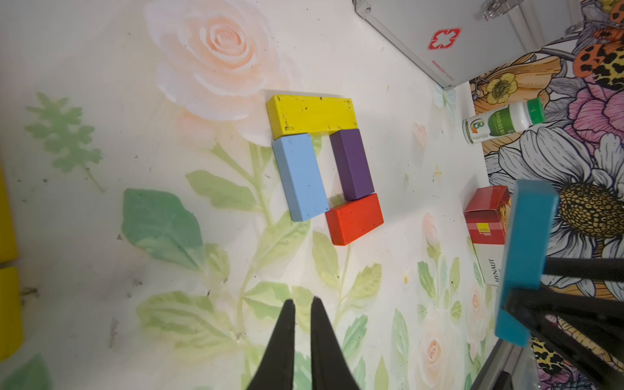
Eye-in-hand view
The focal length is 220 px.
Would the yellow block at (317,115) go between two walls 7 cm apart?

Yes.

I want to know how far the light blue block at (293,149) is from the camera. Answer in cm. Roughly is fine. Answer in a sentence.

The depth of the light blue block at (293,149) is 17 cm.

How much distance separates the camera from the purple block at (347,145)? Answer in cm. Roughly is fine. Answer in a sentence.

In camera coordinates, the purple block at (347,145) has a depth of 20 cm.

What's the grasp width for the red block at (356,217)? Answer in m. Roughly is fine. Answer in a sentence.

The width across the red block at (356,217) works out to 0.03 m.

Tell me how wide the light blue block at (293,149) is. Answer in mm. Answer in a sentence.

Measured across, the light blue block at (293,149) comes to 31 mm.

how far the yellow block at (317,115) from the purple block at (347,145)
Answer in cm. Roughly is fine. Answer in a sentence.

The distance separating the yellow block at (317,115) and the purple block at (347,145) is roughly 4 cm.

